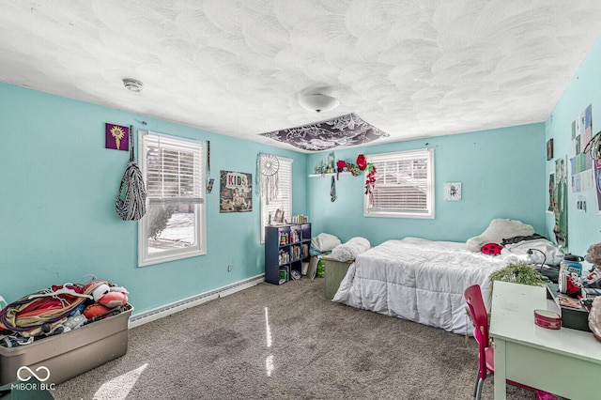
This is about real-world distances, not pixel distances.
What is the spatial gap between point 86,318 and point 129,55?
2095 millimetres

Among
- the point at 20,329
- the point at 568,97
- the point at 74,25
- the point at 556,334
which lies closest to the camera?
the point at 556,334

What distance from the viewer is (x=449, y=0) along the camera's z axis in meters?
1.38

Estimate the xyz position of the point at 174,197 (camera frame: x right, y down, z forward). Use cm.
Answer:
(-160, -3, 354)

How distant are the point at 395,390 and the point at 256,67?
2.59 metres

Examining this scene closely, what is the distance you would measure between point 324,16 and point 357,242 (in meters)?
3.23

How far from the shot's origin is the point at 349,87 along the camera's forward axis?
2.47 metres

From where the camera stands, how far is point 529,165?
3.79 m

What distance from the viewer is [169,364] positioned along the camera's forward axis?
2395 mm

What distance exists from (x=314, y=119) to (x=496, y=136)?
266cm

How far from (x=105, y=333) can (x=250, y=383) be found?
1337mm

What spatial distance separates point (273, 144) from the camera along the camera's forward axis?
4863 millimetres

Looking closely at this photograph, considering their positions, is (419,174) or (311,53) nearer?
(311,53)

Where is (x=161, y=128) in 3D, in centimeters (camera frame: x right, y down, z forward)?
(-170, -87, 341)

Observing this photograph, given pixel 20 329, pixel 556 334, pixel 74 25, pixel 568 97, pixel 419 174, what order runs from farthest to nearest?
pixel 419 174, pixel 568 97, pixel 20 329, pixel 74 25, pixel 556 334

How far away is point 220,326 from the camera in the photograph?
3.10 metres

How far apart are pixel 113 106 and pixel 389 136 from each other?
363 cm

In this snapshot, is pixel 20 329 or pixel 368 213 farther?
pixel 368 213

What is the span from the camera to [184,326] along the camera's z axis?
311 centimetres

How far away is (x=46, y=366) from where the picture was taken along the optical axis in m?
2.08

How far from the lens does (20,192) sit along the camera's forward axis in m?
2.40

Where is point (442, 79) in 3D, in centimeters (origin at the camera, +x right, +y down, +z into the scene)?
(118, -100, 234)
